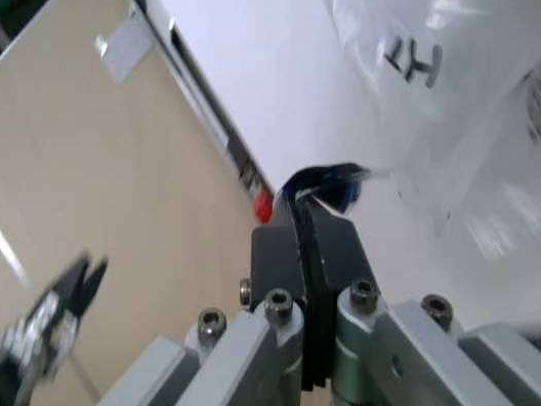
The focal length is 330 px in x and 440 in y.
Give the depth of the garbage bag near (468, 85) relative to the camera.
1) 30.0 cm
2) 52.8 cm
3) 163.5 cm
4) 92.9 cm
1

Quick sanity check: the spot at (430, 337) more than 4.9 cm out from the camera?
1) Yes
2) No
1

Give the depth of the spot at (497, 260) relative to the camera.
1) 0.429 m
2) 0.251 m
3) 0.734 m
1

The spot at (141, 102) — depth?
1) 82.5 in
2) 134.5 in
1

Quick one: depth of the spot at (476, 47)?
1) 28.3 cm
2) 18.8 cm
1

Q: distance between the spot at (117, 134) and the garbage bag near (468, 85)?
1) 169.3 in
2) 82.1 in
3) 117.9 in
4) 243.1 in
2

